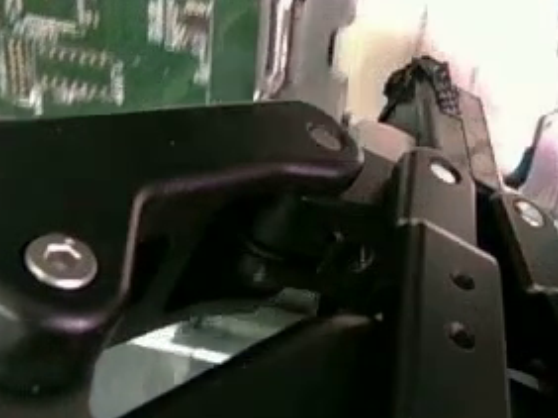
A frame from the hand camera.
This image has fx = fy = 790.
The pale silver cpu at x=469, y=30 has a depth from the camera of 15.5 cm.
The surface at x=248, y=385 has a depth from the camera of 7.8 cm.
The surface at x=52, y=149 has a depth from the camera of 9.0 cm.
